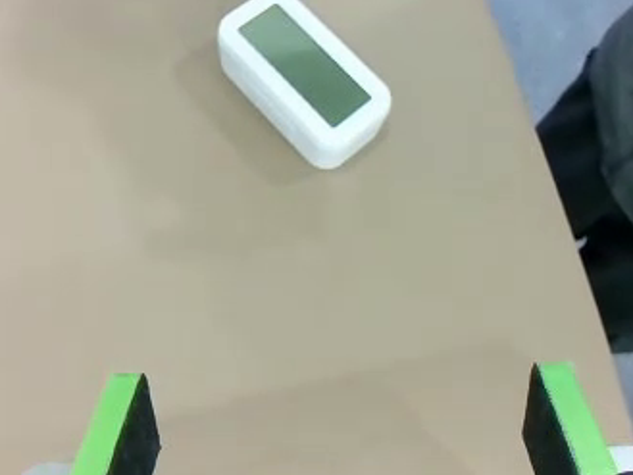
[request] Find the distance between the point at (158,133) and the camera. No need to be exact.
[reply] 53 centimeters
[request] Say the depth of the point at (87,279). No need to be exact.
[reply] 49 centimeters
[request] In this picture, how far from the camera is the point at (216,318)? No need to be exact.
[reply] 49 centimeters
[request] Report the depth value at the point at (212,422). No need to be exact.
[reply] 47 centimeters
